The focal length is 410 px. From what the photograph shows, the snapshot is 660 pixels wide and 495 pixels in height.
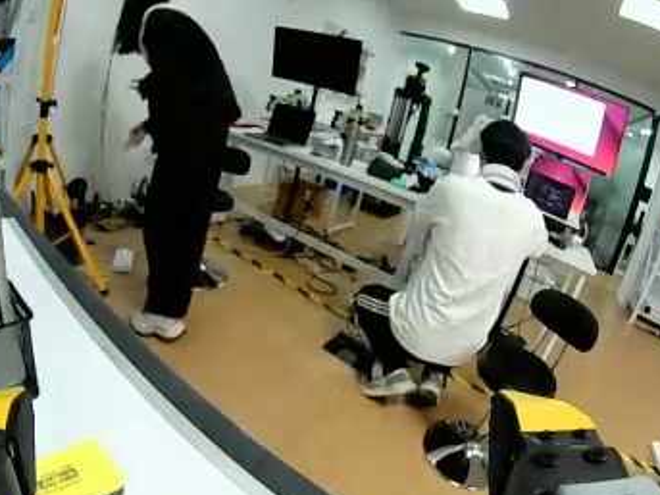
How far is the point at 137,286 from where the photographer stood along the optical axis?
1.87 meters

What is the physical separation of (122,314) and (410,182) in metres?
1.46

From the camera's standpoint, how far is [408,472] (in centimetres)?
128.0

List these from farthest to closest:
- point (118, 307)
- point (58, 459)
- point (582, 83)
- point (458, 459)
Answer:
1. point (582, 83)
2. point (118, 307)
3. point (458, 459)
4. point (58, 459)

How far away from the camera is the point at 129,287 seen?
1821 mm

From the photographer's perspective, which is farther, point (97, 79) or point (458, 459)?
point (97, 79)

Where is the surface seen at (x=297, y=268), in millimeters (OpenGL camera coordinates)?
(-207, -135, -2584)

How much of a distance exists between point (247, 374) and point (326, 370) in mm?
355

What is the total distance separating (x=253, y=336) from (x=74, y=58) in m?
2.06

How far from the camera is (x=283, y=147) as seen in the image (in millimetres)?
2144

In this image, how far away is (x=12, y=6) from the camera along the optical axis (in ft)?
4.07

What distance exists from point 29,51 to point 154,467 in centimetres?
251.7

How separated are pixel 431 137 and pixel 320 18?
2.58 m

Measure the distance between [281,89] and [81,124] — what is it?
212.6 centimetres

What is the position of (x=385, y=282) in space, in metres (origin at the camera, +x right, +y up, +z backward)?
(0.325, -0.200, -2.335)

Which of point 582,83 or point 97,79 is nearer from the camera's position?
point 97,79

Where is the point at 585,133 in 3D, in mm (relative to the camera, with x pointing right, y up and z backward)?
(1284, 518, -1654)

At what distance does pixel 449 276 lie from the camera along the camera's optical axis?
132.5cm

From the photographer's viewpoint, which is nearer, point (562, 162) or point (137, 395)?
point (137, 395)

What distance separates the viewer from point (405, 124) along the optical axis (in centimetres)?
413.7

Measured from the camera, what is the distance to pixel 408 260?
1838 millimetres

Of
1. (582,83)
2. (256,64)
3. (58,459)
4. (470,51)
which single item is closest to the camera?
(58,459)

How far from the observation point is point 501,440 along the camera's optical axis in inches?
3.43
